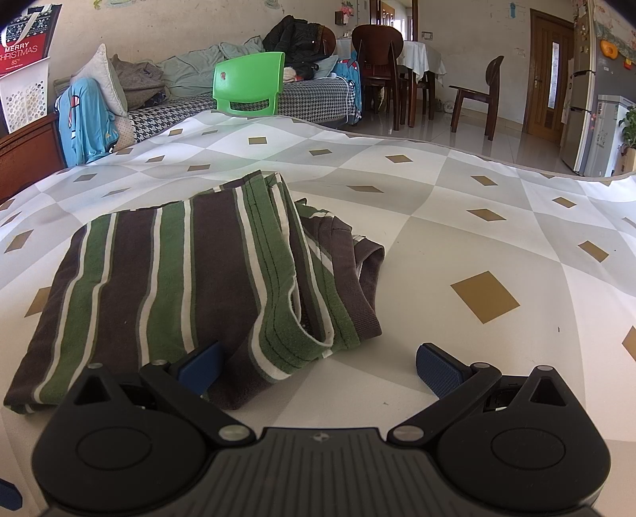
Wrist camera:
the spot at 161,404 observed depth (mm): 66
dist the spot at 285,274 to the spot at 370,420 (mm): 92
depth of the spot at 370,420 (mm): 129
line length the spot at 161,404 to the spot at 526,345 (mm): 195
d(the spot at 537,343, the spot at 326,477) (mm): 179
